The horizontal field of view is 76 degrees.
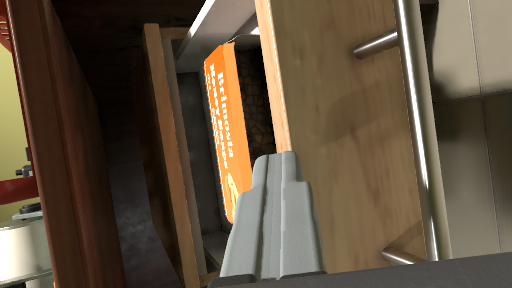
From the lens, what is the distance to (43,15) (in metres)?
0.367

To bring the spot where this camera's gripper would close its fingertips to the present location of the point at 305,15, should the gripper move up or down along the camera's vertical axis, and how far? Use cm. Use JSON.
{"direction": "up", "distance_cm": 8.7}

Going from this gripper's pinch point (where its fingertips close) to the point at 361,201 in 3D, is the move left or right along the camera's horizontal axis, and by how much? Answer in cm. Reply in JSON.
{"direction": "right", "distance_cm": 5.4}

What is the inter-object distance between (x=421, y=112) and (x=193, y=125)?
21.24 inches

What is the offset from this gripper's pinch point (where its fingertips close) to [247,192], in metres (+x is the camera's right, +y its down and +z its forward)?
(-0.014, 0.005, -0.031)

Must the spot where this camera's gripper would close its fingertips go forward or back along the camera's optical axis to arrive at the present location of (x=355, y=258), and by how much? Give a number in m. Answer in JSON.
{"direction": "forward", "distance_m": 0.045}

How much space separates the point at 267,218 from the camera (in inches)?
4.12

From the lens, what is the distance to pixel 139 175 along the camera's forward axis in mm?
1360

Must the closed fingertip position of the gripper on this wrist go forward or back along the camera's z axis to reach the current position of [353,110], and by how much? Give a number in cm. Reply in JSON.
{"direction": "forward", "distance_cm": 4.8}

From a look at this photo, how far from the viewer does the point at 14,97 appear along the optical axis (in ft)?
4.125

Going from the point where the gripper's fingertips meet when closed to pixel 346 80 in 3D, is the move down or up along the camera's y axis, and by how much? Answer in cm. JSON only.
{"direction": "up", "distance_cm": 5.1}

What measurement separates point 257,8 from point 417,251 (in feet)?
0.614

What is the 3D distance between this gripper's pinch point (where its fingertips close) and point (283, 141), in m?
0.039

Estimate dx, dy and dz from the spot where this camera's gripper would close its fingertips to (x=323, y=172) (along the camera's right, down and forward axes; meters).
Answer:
(0.028, 0.004, 0.038)

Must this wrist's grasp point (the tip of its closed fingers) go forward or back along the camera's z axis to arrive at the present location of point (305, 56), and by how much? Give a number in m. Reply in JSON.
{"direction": "forward", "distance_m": 0.035}

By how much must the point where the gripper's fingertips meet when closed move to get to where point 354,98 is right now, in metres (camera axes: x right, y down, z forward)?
(0.049, -0.041, 0.048)

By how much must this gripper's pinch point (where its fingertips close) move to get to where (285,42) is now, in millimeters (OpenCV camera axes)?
(5, -70, 31)

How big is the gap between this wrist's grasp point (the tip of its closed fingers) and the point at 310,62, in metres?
0.073

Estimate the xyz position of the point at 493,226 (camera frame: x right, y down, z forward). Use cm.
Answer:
(47.7, 16.6, 65.3)
